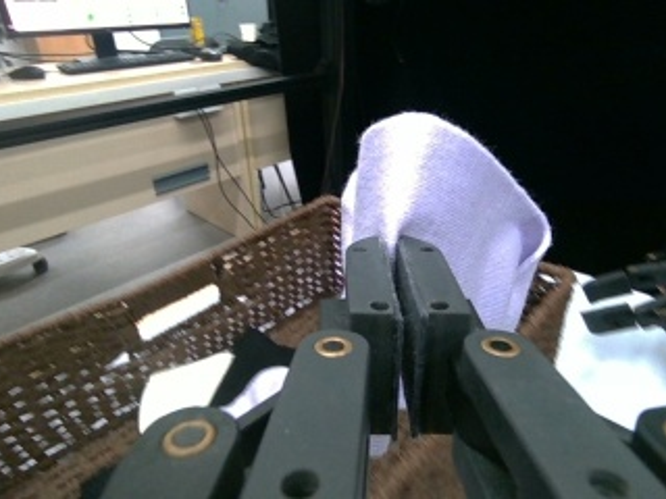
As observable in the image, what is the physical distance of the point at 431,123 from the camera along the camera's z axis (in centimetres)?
11.7

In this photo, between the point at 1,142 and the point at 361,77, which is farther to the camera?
the point at 361,77

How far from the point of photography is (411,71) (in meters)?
1.527

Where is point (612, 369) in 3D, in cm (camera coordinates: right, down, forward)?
(26.2, 11.2, 41.5)

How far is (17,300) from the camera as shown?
1660mm

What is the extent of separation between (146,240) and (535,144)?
1630 millimetres

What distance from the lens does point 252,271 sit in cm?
44.1

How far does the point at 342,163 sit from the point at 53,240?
1393mm

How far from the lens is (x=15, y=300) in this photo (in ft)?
5.450

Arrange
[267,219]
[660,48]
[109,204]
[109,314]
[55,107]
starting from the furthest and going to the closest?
1. [267,219]
2. [109,204]
3. [55,107]
4. [660,48]
5. [109,314]

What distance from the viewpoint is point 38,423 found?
33.3 cm

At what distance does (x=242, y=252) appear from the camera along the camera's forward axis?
42.9 centimetres

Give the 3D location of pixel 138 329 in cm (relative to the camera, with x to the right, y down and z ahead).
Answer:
(-15.9, 6.5, 37.1)

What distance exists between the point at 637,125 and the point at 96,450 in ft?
4.010

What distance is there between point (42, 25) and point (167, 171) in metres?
0.576

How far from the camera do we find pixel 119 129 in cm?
144.3

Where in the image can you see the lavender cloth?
(442, 188)

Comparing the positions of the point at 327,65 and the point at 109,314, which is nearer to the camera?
the point at 109,314
